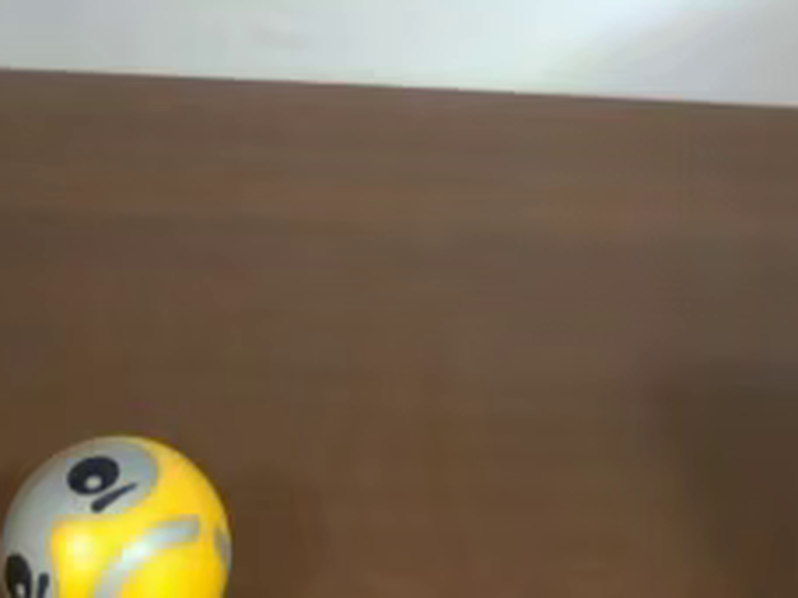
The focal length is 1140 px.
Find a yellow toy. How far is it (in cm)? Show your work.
Location: (117, 529)
Edges: (1, 554), (229, 554)
Apparent span = 229 − 1 = 228 px
Physical span ≈ 5.6 cm
Depth = focal length × physical span / apparent span = 1140 × 5.6 / 228 = 28.0 cm
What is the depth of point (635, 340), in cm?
42.9
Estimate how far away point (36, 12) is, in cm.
61.2
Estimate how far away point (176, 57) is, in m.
0.621
